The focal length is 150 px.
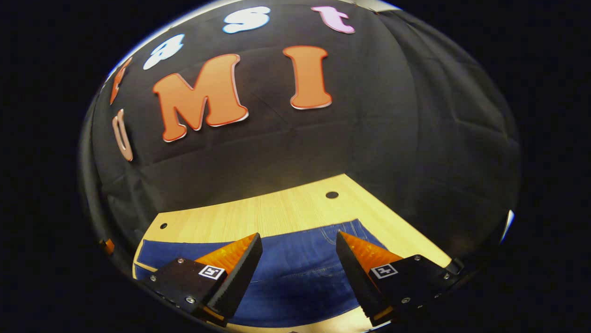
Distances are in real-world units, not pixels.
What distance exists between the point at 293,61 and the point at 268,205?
606 millimetres

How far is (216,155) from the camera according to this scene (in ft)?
1.586

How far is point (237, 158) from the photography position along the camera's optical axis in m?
0.516

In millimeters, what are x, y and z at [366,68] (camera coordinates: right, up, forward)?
(274, 431, 419)

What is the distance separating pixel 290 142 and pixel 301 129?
0.064 m

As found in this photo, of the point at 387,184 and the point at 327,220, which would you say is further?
the point at 387,184

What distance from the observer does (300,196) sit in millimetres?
619

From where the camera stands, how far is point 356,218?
0.445 meters

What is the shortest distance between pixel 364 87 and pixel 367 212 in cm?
52.7

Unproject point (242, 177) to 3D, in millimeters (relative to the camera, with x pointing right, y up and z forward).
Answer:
(-210, -48, 567)

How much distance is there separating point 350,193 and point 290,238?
332 mm

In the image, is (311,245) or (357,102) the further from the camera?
(357,102)

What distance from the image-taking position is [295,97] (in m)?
0.456

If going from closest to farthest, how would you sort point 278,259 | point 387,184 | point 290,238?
point 278,259 → point 290,238 → point 387,184

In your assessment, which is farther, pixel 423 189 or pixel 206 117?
pixel 423 189

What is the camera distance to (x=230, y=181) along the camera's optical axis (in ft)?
1.838

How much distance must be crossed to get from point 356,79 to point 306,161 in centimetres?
42.6

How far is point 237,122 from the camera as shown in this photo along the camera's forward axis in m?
0.443

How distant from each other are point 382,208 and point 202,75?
30.74 inches

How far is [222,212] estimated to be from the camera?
0.552 metres

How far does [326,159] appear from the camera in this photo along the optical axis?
62.8cm

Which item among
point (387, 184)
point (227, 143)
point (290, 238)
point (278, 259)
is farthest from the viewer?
point (387, 184)

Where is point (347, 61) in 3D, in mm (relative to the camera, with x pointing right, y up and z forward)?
(190, 438, 399)
